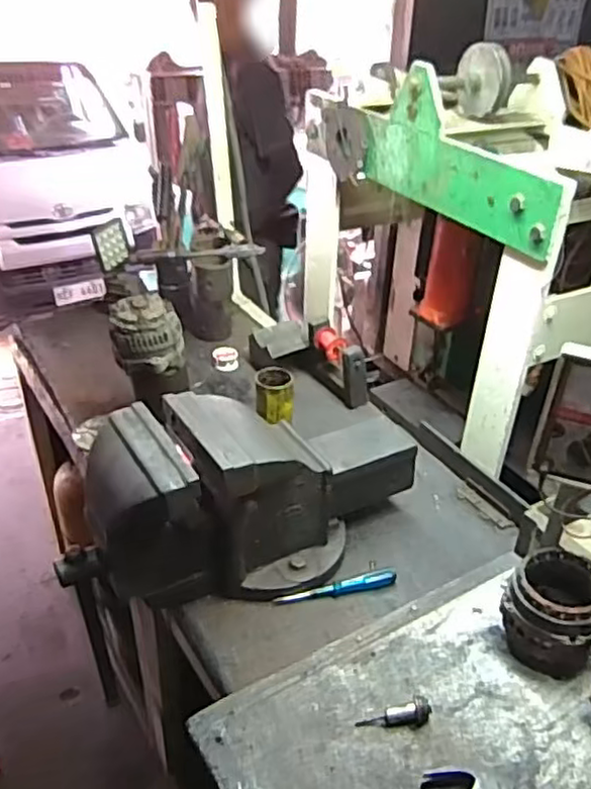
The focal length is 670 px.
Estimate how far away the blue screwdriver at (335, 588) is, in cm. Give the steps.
Opposite edges: (273, 603), (397, 576)
Real size across the line of sight ≈ 19.9 cm
Apparent size = sqrt((397 - 273)^2 + (603 - 576)^2) = 127 px
Depth = focal length * real size / apparent size = 670 * 19.9 / 127 = 105.0 cm
